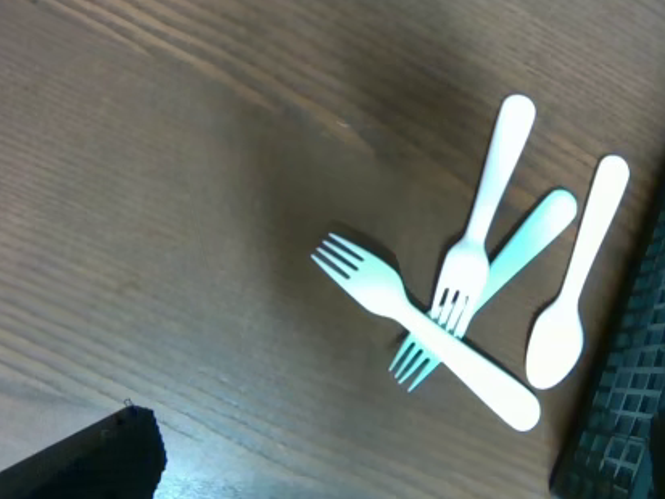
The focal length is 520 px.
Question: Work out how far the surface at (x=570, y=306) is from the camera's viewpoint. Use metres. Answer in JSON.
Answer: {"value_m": 0.304}

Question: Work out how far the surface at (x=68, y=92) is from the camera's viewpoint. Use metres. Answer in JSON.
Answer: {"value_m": 0.296}

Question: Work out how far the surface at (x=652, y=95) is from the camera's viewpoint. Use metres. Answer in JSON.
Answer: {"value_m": 0.338}

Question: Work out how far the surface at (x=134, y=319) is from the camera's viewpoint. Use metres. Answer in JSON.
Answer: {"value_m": 0.281}

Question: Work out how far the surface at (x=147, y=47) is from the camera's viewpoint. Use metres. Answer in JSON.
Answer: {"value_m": 0.305}

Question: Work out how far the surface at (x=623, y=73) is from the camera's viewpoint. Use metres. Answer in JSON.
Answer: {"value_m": 0.338}

